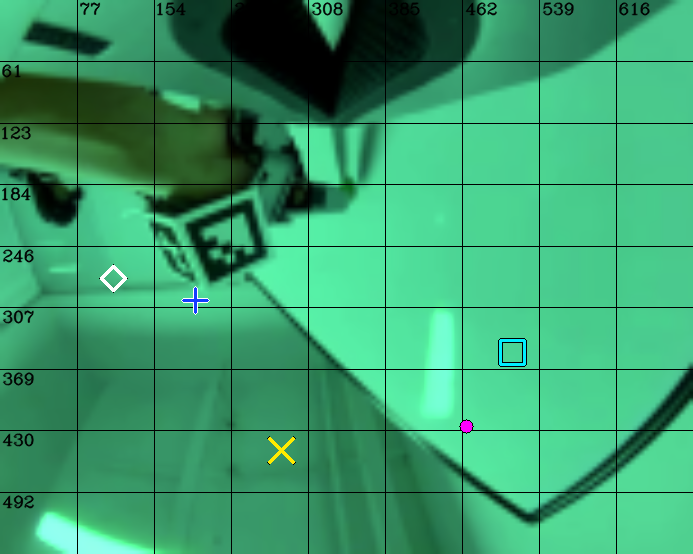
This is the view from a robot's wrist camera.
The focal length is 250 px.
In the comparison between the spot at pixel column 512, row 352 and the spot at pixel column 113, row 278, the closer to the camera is the spot at pixel column 512, row 352.
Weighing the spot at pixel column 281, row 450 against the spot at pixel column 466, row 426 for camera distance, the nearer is the spot at pixel column 466, row 426.
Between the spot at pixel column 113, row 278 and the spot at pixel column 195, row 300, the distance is 89.7 centimetres.
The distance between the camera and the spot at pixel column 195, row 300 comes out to 221.4 centimetres.
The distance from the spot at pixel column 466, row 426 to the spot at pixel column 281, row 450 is 233.8 centimetres.
